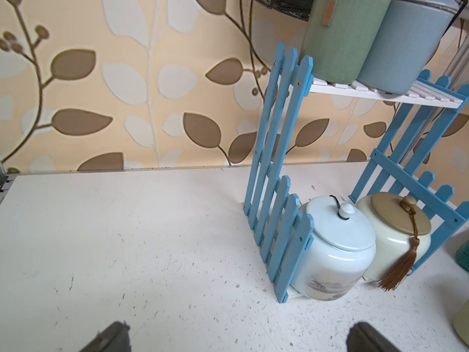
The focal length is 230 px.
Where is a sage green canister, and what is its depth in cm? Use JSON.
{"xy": [345, 22], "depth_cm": 23.6}
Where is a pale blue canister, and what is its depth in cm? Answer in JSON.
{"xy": [415, 22], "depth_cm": 25.0}
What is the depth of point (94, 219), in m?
0.414
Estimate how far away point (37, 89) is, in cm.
41.5
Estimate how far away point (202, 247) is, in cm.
41.0
